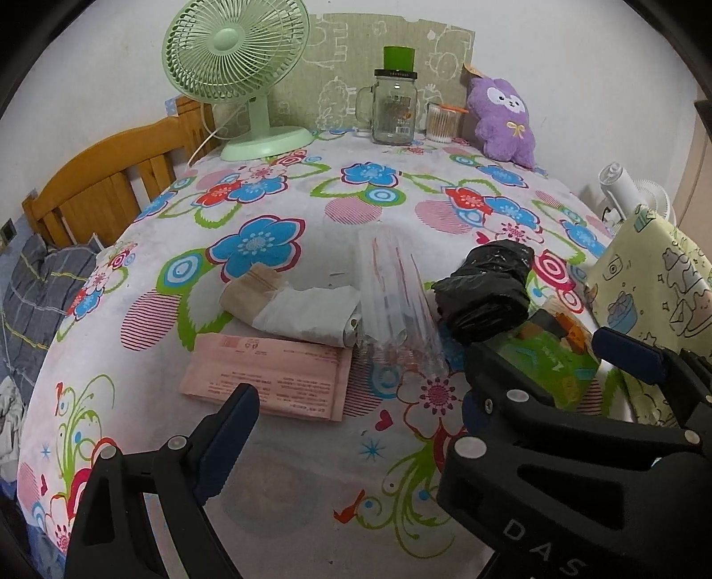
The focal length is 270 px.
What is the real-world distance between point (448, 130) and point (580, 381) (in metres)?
0.52

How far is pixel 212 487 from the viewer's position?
0.206ft

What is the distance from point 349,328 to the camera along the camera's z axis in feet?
0.42

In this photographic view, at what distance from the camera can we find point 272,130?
0.42m

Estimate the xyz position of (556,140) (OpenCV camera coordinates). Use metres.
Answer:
(0.519, -0.448, 0.472)

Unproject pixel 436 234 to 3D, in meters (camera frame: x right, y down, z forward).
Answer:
(0.066, -0.065, 0.221)

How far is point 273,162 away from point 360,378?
355 millimetres

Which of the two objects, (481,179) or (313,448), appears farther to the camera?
(481,179)

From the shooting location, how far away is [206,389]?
121 mm

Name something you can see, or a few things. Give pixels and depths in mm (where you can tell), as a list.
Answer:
- crinkly clear plastic sleeve [396,303]
- table [312,468]: 106 mm
- green packet [552,356]: 110 mm
- flat pink paper slip [267,379]: 124 mm

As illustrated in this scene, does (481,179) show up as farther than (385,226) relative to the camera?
Yes

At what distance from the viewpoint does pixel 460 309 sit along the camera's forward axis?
127 mm

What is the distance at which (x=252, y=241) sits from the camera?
212 mm

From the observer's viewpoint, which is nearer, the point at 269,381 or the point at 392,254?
the point at 269,381

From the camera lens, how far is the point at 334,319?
0.14 meters

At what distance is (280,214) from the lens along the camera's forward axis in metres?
0.24

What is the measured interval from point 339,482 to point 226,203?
0.948 ft

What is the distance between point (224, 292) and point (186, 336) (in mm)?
39
